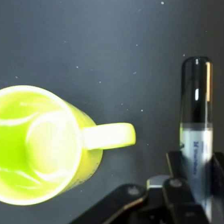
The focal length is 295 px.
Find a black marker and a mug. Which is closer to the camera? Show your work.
Black marker: pixel (196, 96), depth ~ 16.1 cm
Mug: pixel (22, 149), depth ~ 29.1 cm
Depths: 16.1 < 29.1
Closer to the camera: black marker
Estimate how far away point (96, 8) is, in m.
0.312
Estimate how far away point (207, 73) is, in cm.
16.3
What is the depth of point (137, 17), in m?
0.311
